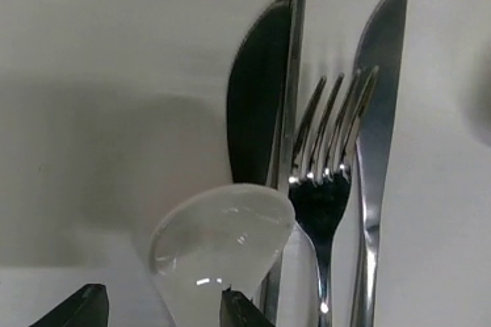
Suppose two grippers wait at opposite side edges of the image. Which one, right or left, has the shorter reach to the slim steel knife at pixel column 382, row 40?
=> right
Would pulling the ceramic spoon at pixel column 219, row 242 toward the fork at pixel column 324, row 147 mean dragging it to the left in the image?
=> no
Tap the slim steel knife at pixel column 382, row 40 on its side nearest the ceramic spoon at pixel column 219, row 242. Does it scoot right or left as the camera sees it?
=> right
